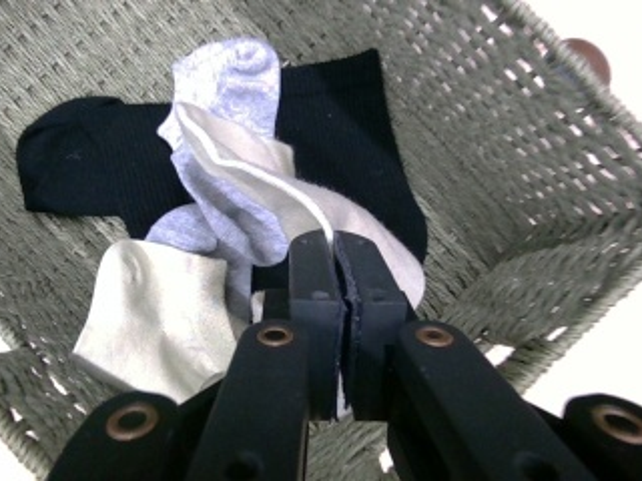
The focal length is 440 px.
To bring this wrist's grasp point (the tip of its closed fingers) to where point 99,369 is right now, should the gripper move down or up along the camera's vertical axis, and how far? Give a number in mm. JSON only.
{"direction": "down", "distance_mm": 52}

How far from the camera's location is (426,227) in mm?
283

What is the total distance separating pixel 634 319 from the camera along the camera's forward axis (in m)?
0.304

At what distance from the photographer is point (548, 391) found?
11.59 inches

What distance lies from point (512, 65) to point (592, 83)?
0.034 m

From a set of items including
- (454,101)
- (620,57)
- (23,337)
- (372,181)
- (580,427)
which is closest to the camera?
(580,427)

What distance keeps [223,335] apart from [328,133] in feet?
0.456

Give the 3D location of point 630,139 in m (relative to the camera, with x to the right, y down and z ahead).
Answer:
(0.125, -0.041, 0.185)

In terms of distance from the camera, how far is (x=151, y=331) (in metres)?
0.211

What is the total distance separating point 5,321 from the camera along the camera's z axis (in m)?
0.195

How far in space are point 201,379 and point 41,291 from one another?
0.113 meters

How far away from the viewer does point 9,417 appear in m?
0.151

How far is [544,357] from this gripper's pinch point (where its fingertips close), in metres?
0.109

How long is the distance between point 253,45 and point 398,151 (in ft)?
0.365

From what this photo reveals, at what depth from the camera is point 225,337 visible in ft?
0.747

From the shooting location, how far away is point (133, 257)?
22.0 cm

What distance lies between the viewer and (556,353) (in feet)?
0.560

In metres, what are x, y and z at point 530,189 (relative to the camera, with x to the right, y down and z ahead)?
(0.118, -0.029, 0.255)

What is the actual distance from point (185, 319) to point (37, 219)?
0.417ft

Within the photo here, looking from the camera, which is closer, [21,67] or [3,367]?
[3,367]

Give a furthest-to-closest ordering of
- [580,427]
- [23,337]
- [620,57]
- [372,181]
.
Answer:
1. [620,57]
2. [372,181]
3. [23,337]
4. [580,427]

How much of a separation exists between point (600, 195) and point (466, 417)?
202 millimetres

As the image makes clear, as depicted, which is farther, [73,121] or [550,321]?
[73,121]

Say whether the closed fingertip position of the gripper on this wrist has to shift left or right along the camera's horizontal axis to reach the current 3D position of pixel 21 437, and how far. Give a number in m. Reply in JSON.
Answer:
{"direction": "left", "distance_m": 0.109}

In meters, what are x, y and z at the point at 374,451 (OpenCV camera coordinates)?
(0.024, 0.099, 0.204)

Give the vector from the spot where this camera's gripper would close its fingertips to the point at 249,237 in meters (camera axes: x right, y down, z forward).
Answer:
(-0.040, -0.010, 0.123)

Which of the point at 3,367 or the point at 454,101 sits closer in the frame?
the point at 3,367
